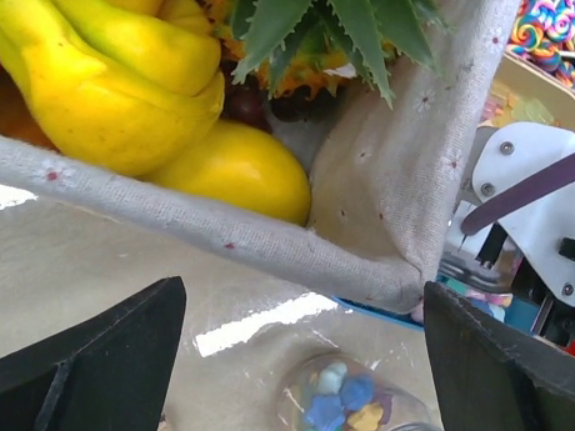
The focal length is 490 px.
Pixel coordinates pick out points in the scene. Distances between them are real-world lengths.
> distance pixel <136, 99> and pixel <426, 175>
Around 9.8 centimeters, point to point.
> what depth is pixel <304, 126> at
Close to 32.3 centimeters.
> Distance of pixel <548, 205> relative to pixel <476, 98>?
Somewhere around 6.1 centimeters.
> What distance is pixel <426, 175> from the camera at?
It's roughly 16.0 centimeters from the lens.
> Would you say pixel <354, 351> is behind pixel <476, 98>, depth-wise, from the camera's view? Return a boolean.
True
